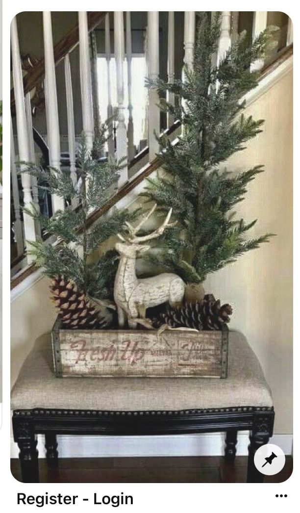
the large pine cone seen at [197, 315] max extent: 0.7 feet
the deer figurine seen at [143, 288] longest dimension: 1.1 feet
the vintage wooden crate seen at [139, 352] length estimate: 1.5 feet
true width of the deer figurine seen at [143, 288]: 0.6 feet
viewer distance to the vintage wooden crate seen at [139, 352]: 6.8 feet
